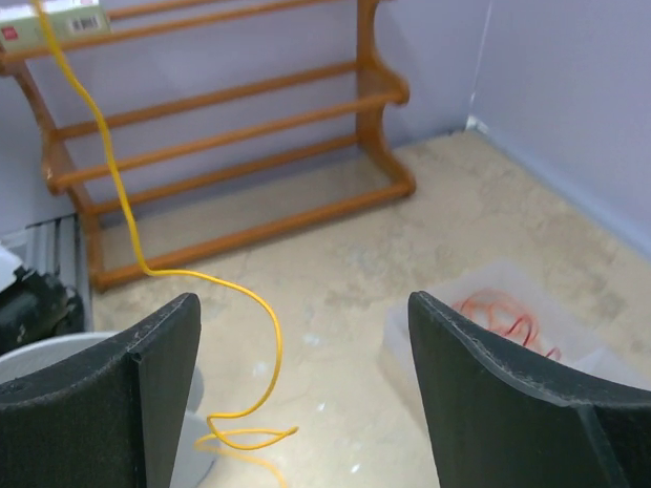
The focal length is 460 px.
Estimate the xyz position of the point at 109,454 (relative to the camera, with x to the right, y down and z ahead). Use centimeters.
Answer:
(-3.9, 3.8, 7.9)

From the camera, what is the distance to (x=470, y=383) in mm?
95

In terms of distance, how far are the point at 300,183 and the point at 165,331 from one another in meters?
0.674

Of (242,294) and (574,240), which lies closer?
(242,294)

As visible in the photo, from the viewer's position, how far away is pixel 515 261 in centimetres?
62.5

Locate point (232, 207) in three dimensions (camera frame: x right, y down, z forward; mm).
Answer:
(-150, -59, 730)

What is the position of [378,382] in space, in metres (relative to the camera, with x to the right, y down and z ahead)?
(0.058, 0.152, 0.499)

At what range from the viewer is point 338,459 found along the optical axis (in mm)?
440

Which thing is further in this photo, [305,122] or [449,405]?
[305,122]

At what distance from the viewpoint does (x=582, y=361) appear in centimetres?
48.5

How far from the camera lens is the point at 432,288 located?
571 mm

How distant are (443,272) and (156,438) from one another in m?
0.547

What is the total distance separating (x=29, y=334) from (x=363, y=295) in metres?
0.374

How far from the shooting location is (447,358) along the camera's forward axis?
110 mm

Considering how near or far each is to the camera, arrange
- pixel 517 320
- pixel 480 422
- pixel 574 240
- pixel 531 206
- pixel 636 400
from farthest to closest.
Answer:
pixel 531 206, pixel 574 240, pixel 517 320, pixel 480 422, pixel 636 400

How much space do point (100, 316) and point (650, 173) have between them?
74.9 cm

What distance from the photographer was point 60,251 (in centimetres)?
67.1

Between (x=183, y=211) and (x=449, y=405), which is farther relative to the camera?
(x=183, y=211)

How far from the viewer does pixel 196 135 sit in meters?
0.711

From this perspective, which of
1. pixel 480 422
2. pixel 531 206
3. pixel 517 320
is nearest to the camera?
pixel 480 422

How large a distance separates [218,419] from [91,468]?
1.417 ft

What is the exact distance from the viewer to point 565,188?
2.414 ft

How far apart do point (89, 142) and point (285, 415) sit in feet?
1.552
